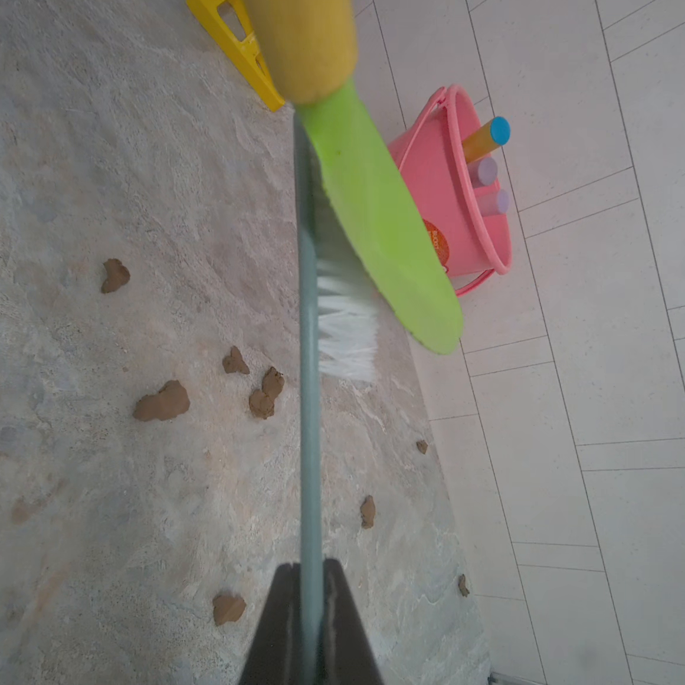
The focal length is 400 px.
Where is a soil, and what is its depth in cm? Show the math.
Location: (161, 401)
Edges: (134, 417), (187, 391)
Apparent size = √((187 - 134)² + (417 - 391)²) = 59 px
Real size ≈ 4.0 cm
Distance = focal length · real size / apparent size = 400 · 4.0 / 59 = 27.1 cm
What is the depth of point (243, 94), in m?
0.443
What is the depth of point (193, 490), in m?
0.291
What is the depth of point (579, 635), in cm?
65.1
